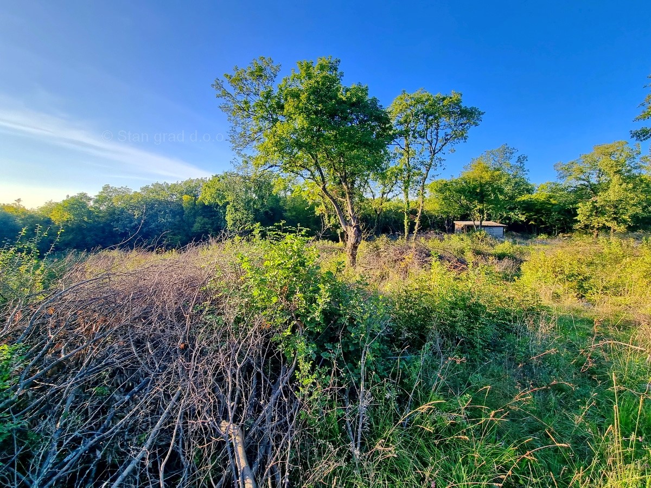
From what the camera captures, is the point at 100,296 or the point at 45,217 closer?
the point at 100,296

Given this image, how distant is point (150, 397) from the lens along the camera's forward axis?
1.95m

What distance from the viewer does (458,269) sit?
641 cm

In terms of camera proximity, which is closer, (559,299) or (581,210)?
(559,299)

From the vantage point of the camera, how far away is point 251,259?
2820 mm

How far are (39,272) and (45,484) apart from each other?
9.80 ft

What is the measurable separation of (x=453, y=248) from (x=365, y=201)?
5044 mm

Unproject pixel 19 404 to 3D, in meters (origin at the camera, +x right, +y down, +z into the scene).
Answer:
(-2.21, 1.16, 1.80)

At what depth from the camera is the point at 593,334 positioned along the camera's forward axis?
4078 mm

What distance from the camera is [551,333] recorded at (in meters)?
3.66

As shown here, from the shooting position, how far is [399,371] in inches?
99.9

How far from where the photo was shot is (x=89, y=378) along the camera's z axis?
199 centimetres

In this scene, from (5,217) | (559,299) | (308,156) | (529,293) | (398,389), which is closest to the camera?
(398,389)

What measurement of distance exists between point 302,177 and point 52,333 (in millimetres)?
8838

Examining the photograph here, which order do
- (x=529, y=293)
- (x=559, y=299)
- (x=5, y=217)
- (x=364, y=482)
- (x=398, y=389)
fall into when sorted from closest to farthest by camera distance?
(x=364, y=482)
(x=398, y=389)
(x=529, y=293)
(x=559, y=299)
(x=5, y=217)

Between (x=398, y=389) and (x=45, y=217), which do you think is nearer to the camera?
(x=398, y=389)

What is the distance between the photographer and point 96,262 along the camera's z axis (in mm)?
4207

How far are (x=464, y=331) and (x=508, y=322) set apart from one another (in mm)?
1034

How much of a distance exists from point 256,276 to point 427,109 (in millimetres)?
14013

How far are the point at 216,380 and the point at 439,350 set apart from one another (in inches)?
88.4

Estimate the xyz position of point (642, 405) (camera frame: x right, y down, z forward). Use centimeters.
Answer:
(304, 155, 239)

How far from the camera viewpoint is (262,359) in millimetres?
2293

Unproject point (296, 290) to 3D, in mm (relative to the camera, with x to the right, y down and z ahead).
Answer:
(-282, 456, 2422)
